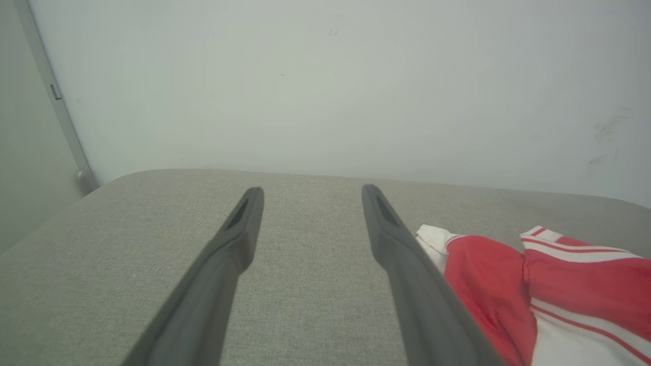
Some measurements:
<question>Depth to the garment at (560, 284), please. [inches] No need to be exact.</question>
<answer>Approximately 7 in</answer>
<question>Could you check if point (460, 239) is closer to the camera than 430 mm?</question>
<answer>Yes</answer>
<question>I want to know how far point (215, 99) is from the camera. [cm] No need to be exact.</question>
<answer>Approximately 59 cm</answer>
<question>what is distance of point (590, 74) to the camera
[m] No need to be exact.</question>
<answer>Approximately 0.55 m</answer>
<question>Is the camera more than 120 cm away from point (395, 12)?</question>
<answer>No</answer>
